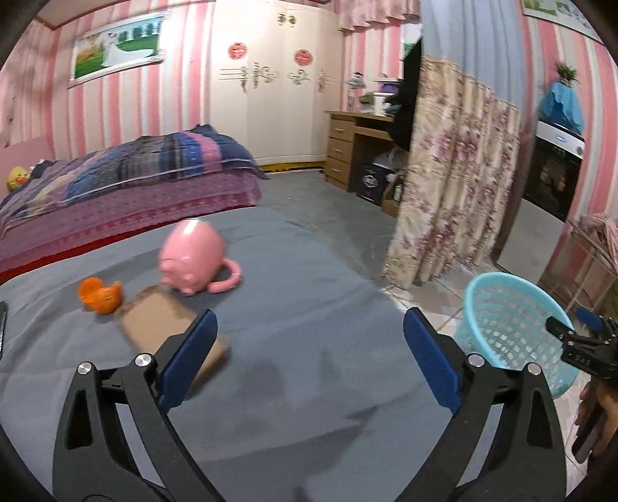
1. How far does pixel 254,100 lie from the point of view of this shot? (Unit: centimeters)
Around 212.4 centimeters.
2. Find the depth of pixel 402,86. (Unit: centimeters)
113.4 centimeters from the camera.
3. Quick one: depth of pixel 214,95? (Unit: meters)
Estimated at 1.893 meters.
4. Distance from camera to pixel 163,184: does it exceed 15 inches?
yes
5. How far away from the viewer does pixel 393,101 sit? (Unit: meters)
Roughly 1.444 meters from the viewpoint.
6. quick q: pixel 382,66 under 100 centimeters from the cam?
no
